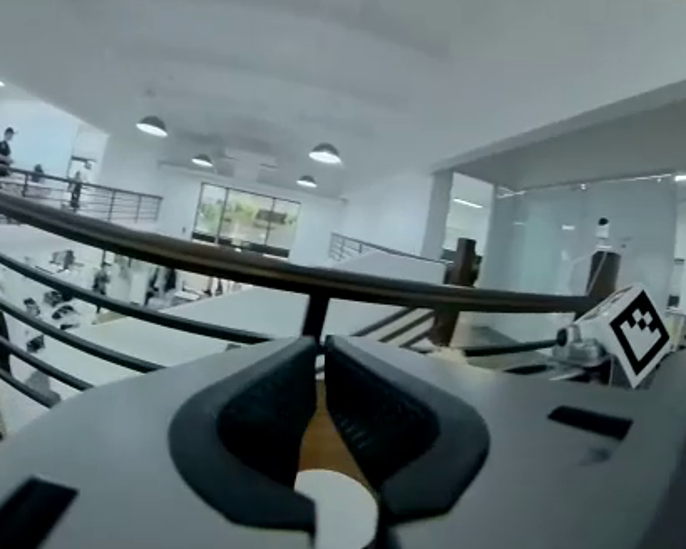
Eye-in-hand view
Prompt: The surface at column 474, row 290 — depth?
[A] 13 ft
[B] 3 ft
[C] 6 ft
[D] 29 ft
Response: [B]

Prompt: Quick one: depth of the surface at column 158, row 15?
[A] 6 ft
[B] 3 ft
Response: [A]

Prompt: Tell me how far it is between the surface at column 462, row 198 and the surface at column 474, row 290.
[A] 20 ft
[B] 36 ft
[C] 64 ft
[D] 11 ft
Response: [D]

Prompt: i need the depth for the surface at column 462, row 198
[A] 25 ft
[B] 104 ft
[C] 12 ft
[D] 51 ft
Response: [C]

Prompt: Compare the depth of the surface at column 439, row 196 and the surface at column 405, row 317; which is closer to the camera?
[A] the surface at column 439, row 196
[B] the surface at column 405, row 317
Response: [B]

